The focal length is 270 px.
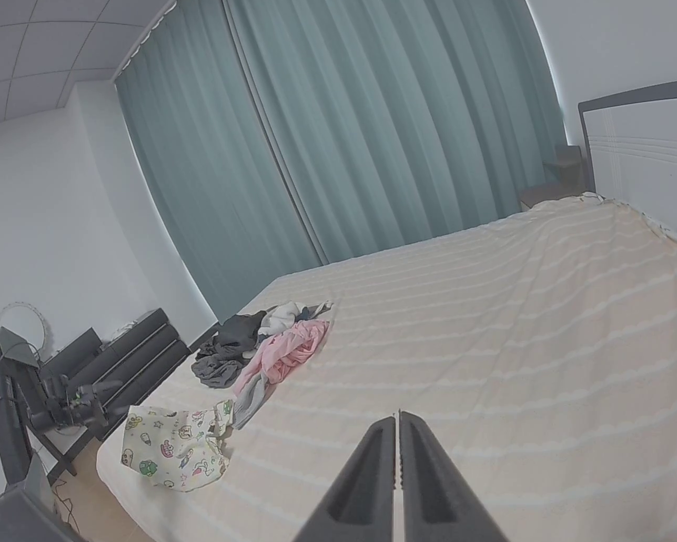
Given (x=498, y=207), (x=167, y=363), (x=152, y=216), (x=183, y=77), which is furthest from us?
(x=152, y=216)

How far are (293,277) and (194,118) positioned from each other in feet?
5.029

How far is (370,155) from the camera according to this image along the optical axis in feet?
5.174

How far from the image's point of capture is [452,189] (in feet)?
4.848

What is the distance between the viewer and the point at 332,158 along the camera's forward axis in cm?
167.8

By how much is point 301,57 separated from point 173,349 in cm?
262.0

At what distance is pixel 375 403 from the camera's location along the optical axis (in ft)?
1.742

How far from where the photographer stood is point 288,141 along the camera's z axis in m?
1.750

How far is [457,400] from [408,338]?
256mm

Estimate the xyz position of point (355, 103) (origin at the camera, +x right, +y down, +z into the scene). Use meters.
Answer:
(0.070, -0.996, 1.477)

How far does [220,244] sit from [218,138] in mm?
905

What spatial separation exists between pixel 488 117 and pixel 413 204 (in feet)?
2.250

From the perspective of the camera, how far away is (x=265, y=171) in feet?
6.195

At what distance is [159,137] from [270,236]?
1.453m

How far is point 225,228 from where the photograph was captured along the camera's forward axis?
2.277 m

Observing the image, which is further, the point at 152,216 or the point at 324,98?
the point at 152,216

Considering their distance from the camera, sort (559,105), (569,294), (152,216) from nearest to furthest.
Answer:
(569,294)
(559,105)
(152,216)

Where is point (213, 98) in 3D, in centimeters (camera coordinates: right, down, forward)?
(-98.0, -126.7, 179.4)

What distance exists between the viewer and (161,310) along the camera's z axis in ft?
8.009

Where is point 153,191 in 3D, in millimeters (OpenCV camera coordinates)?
(-1854, -774, 2447)

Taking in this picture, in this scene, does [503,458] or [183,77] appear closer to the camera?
[503,458]

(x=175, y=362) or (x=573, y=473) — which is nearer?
(x=573, y=473)

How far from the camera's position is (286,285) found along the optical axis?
165.6cm
